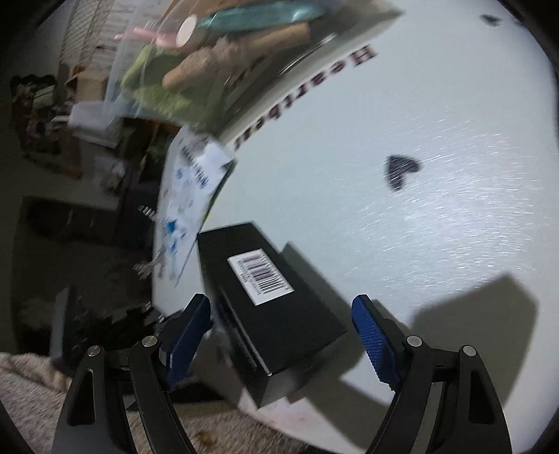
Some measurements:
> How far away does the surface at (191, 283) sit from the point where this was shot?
around 336 millimeters
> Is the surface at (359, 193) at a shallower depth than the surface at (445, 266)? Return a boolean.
false
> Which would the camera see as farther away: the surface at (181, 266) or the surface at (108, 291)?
the surface at (108, 291)
